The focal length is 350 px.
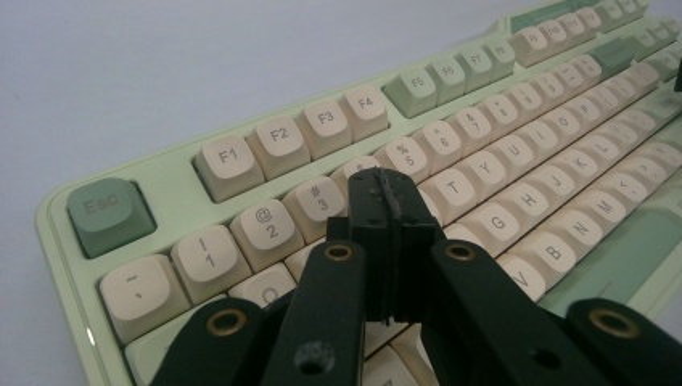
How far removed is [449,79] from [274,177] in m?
0.089

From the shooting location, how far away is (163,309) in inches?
3.52

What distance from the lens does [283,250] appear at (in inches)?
4.14

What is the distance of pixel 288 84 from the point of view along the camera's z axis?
192 mm

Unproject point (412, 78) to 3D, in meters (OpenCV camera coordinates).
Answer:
(0.030, -0.049, 0.147)

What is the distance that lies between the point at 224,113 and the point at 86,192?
0.088 metres

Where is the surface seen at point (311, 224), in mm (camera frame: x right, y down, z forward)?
(-9, 10, 109)

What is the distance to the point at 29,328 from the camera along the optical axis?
0.111 m

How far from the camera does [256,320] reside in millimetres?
57

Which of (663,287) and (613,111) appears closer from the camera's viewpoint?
(663,287)

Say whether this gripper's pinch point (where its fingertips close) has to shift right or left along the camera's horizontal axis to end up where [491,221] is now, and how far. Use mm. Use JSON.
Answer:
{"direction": "right", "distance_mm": 43}

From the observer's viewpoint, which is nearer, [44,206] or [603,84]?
[44,206]

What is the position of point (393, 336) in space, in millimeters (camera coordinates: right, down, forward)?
(15, 41, 98)

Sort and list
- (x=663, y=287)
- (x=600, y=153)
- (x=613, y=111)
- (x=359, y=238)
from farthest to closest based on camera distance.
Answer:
(x=613, y=111) → (x=600, y=153) → (x=663, y=287) → (x=359, y=238)

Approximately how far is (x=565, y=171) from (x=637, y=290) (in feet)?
0.165

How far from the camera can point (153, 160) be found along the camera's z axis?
0.116 m

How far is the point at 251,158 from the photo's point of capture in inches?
4.48

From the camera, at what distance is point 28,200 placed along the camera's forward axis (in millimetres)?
134

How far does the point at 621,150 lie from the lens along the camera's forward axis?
0.525 ft

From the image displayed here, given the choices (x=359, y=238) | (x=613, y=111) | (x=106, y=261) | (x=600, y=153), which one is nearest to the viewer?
(x=359, y=238)

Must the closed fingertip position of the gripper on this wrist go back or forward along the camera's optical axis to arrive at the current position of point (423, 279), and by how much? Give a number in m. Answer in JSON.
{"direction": "back", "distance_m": 0.035}

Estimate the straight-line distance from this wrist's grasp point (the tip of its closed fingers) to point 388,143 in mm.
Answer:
27

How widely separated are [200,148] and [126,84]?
8.7 cm

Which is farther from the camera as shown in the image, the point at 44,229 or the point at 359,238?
the point at 44,229

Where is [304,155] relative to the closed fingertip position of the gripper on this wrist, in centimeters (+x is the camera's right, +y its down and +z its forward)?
(-2.3, -1.5, 1.2)
